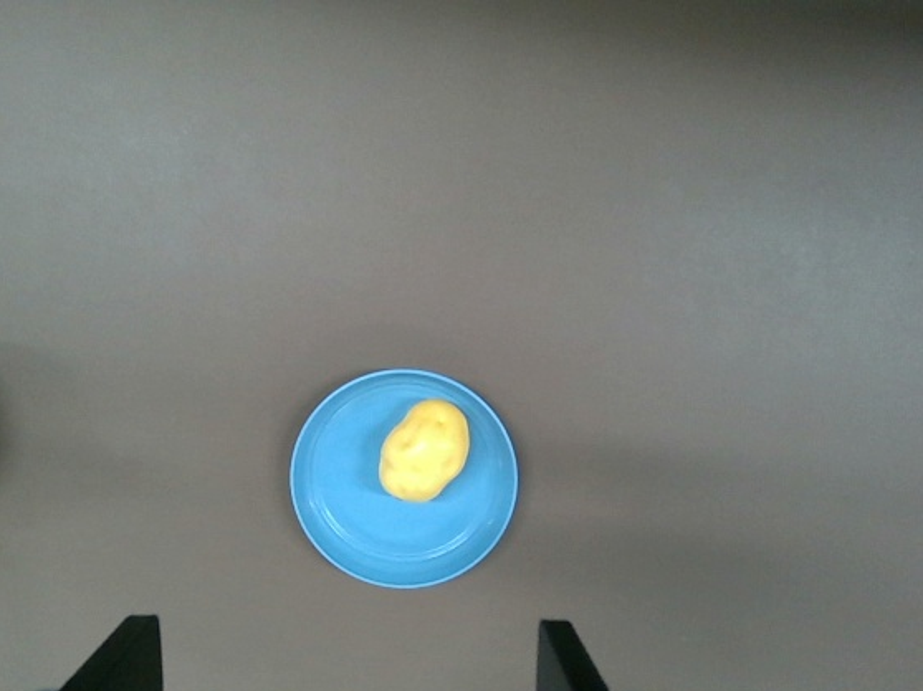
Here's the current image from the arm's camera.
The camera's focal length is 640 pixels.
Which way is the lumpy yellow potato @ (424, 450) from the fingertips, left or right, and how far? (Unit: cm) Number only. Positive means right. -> 3.6
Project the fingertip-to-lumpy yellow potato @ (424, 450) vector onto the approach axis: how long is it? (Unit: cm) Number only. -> 36.1
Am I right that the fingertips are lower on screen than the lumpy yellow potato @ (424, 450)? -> yes
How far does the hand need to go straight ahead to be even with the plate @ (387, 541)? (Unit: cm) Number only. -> 40.7
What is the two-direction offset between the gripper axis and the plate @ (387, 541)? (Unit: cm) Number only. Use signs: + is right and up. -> (0.6, -11.7)
